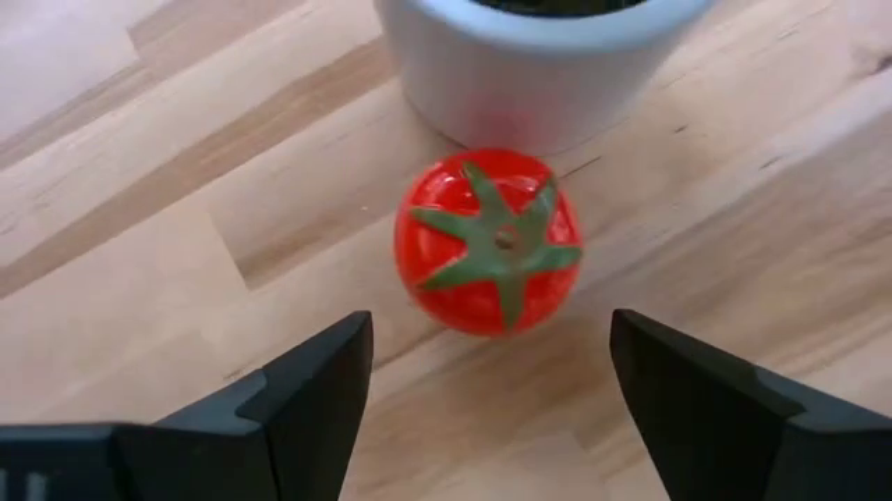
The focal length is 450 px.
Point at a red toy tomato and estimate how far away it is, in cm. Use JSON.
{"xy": [488, 234], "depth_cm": 11.4}
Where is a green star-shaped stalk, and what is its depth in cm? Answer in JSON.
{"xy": [512, 252], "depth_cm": 11.5}
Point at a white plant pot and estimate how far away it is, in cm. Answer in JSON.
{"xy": [521, 82], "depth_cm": 10.6}
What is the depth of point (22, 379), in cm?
16.2
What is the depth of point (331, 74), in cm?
17.0
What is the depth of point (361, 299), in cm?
16.2
